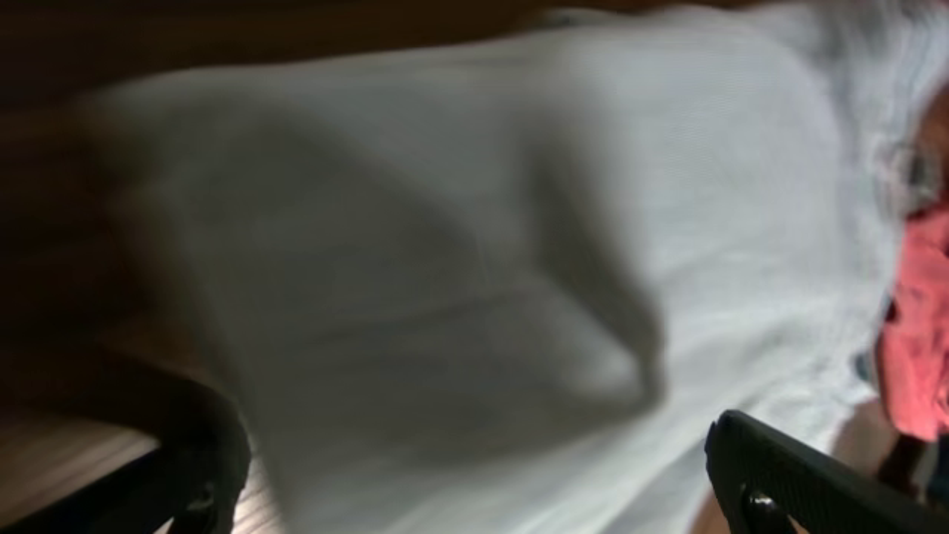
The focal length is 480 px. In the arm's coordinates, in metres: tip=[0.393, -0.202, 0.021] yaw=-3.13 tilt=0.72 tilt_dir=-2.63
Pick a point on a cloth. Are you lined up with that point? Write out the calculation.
Cloth: pixel (531, 242)
Going straight down, the gripper lands at: (398, 390)
Offset right in the picture ~ 0.041 m
Offset up in the picture ~ 0.036 m
Picture right, in the arm's axes = (cos(yaw), sin(yaw)) = (cos(-3.13), sin(-3.13)) = (-1.000, -0.012)
Picture up, in the arm's axes = (-sin(yaw), cos(yaw)) = (0.012, -1.000)
Move = offset right * picture right + offset up * picture up = 0.041 * (-1.000, -0.012) + 0.036 * (0.012, -1.000) = (-0.041, -0.036) m
Goal = tip + move = (0.393, -0.202) + (-0.041, -0.036) = (0.352, -0.238) m
Distance to move = sqrt((-0.041)**2 + (-0.036)**2) = 0.055 m
Lined up (within 0.02 m)? 0.055 >= 0.02, so no
